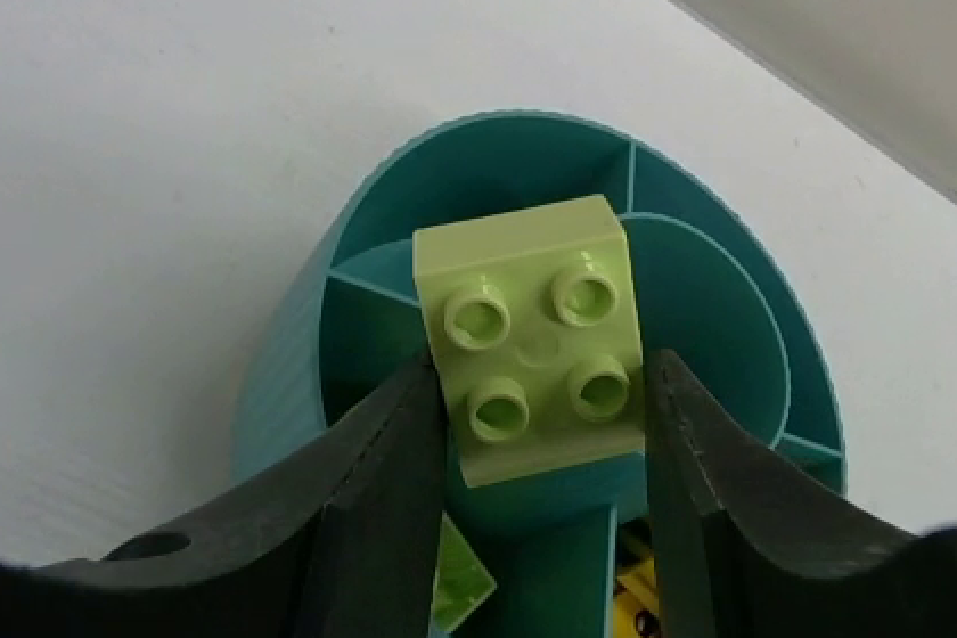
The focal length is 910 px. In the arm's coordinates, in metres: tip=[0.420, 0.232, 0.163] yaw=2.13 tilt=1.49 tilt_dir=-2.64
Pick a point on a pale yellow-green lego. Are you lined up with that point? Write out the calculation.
Pale yellow-green lego: at (527, 306)
Spot straight below the gripper: (549, 371)
Offset right in the image ≈ -0.013 m
Offset up in the image ≈ 0.001 m
Image right, in the arm's axes = (cos(yaw), sin(yaw)) = (cos(2.13), sin(2.13)) = (-0.531, 0.848)
Image up, in the arm's axes = (-sin(yaw), cos(yaw)) = (-0.848, -0.531)
Move = offset right · image right + offset up · image up = -0.013 · (-0.531, 0.848) + 0.001 · (-0.848, -0.531) = (0.006, -0.012) m
New position = tip + move = (0.420, 0.232) + (0.006, -0.012) = (0.426, 0.220) m
Length of the move = √(0.006² + (-0.012)²) = 0.013 m
Lined up (within 0.02 m)? 0.013 < 0.02, so yes
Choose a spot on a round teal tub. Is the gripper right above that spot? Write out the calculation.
Round teal tub: at (299, 390)
Spot straight below the gripper: (549, 371)
Offset right in the image ≈ -0.030 m
Offset up in the image ≈ 0.009 m (measured in the arm's xy plane; from this camera angle, the point appears below the landing spot)
Image right, in the arm's axes = (cos(yaw), sin(yaw)) = (cos(2.13), sin(2.13)) = (-0.531, 0.848)
Image up, in the arm's axes = (-sin(yaw), cos(yaw)) = (-0.848, -0.531)
Move = offset right · image right + offset up · image up = -0.030 · (-0.531, 0.848) + 0.009 · (-0.848, -0.531) = (0.008, -0.030) m
New position = tip + move = (0.420, 0.232) + (0.008, -0.030) = (0.428, 0.202) m
Length of the move = √(0.008² + (-0.030)²) = 0.031 m
Lined up (within 0.02 m)? 0.031 ≥ 0.02, so no
